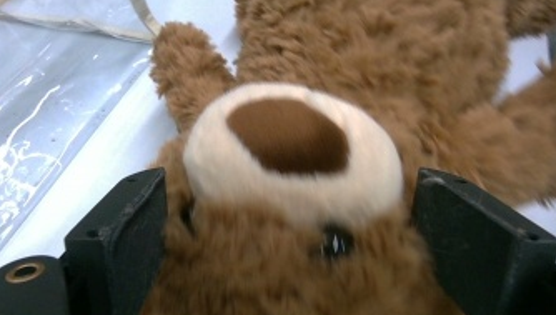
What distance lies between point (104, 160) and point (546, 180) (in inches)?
9.45

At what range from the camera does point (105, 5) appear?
34.4 centimetres

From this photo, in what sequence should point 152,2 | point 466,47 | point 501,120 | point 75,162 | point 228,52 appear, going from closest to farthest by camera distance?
point 501,120
point 466,47
point 75,162
point 228,52
point 152,2

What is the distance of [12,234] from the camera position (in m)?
0.21

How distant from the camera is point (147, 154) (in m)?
0.24

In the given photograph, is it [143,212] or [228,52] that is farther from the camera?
[228,52]

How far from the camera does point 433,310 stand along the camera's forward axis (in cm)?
8.7

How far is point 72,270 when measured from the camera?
0.209 feet

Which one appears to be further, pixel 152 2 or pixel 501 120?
pixel 152 2

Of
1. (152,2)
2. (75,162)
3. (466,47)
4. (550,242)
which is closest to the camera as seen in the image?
(550,242)

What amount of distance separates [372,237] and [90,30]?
0.34 m

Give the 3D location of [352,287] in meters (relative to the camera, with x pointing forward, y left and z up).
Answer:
(0.083, -0.017, -0.030)

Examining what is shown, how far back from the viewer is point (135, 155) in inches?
9.55

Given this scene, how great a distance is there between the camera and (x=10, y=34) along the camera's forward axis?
33.2cm

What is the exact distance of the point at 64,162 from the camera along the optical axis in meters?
0.24

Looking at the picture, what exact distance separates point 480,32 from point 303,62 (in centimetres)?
7.8

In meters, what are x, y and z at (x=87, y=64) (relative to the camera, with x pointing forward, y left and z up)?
(0.301, 0.163, 0.080)

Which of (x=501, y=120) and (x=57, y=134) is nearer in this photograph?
(x=501, y=120)

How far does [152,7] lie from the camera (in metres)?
0.34

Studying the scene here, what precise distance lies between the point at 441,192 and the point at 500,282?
0.02 metres

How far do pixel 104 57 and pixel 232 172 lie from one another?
27.7cm

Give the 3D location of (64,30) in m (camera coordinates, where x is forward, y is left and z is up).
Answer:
(0.331, 0.202, 0.119)

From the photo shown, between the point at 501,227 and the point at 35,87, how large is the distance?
13.13 inches
